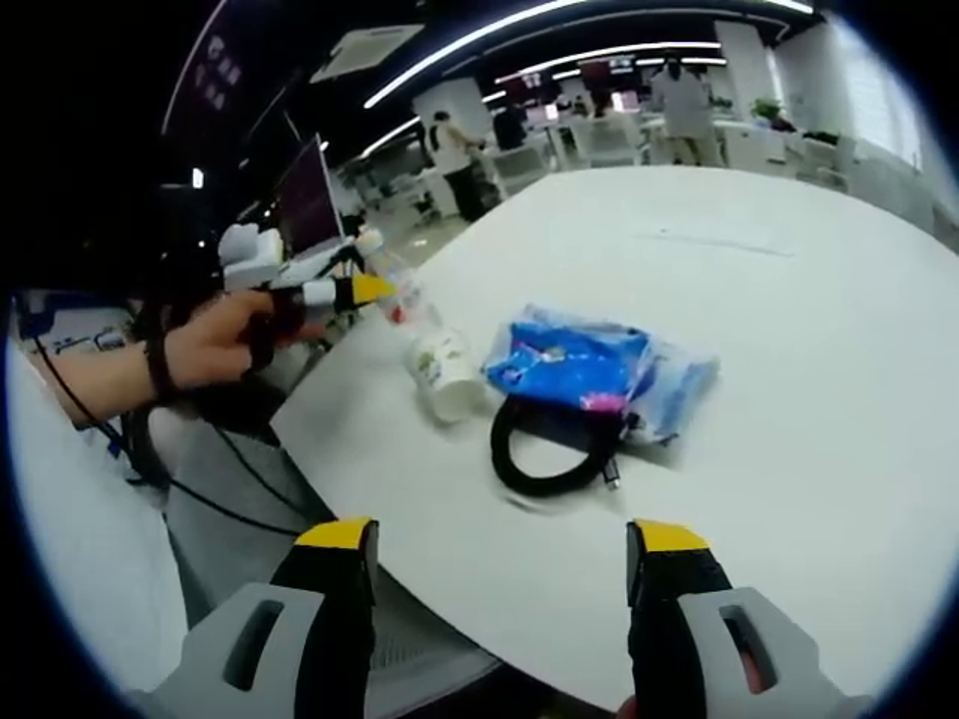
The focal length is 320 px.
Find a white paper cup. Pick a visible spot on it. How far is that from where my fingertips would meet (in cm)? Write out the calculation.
Where the fingertips would meet: at (519, 503), depth ≈ 12.8 cm
White paper cup: at (441, 366), depth ≈ 29.8 cm
Ahead = object depth − fingertip depth = 29.8 − 12.8 = 17.0 cm
Right of the fingertips ≈ -6.0 cm
Down from the fingertips ≈ -6.3 cm
Total distance = √(ahead² + right² + down²) = √(17.0² + (-6.0)² + (-6.3)²) = 19.1 cm
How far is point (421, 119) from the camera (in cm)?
348.2
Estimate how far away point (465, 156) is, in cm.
269.3
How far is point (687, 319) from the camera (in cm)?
30.3
